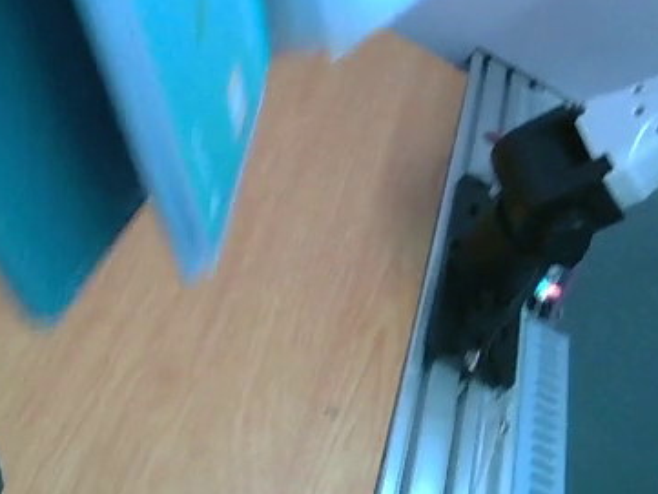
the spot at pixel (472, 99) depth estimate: 71.3 centimetres
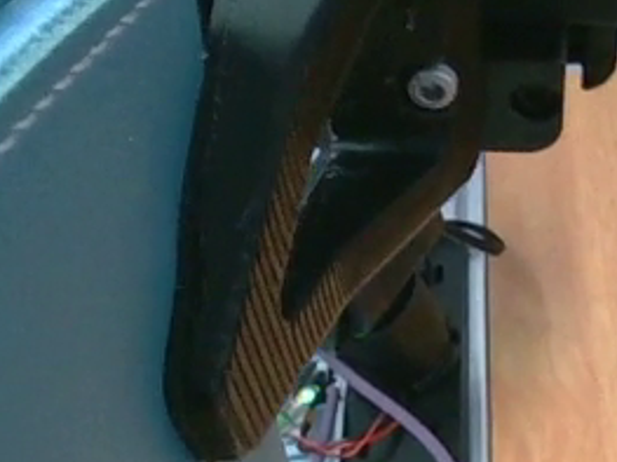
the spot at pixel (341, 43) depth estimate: 10.2 centimetres
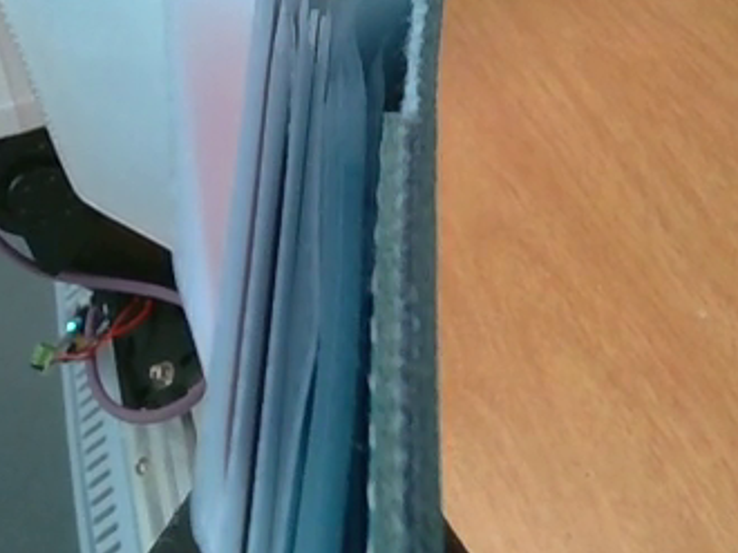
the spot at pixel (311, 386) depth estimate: 6.5 centimetres
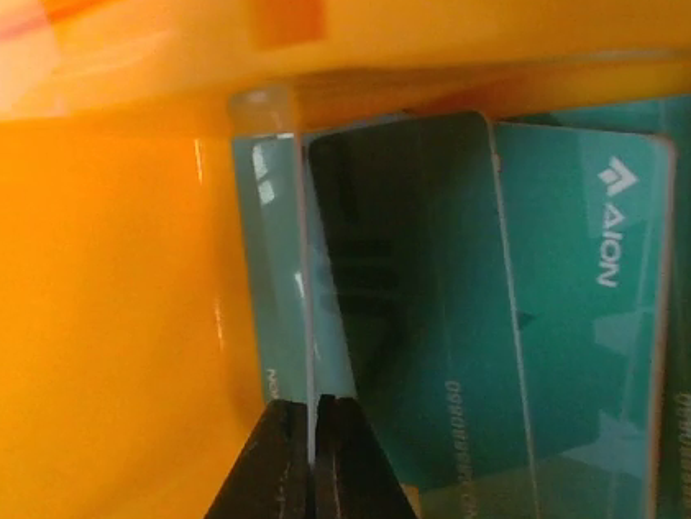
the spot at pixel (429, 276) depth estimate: 11.0 centimetres
